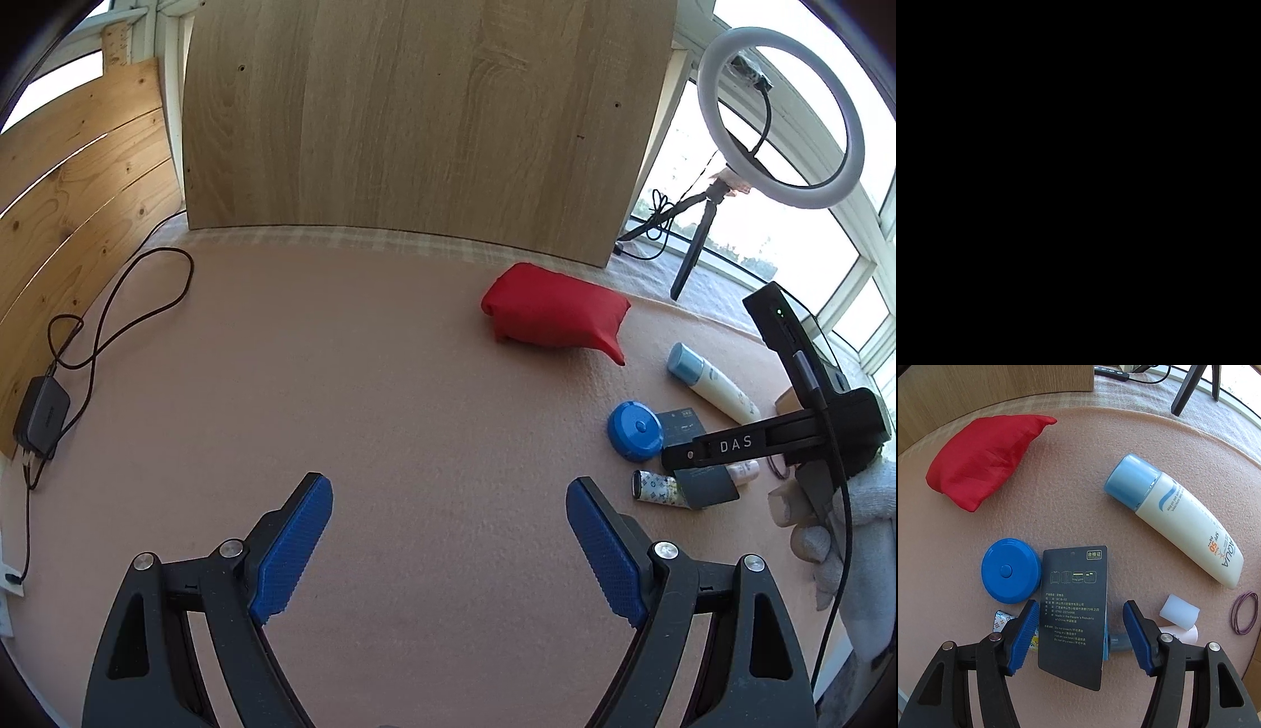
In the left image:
the tripod at (716, 191) to the wooden panel at (420, 124) dist: 45 cm.
the tripod at (716, 191) or point (684, 404) farther away: The tripod at (716, 191).
depth reading for the wooden panel at (420, 124): 31 cm.
measured depth of point (388, 589): 17 cm.
estimated depth of point (189, 549): 16 cm.
point (170, 378) → point (671, 511) length: 44 cm.
point (671, 511) depth from viewpoint: 23 cm.
point (170, 378) camera distance: 23 cm.
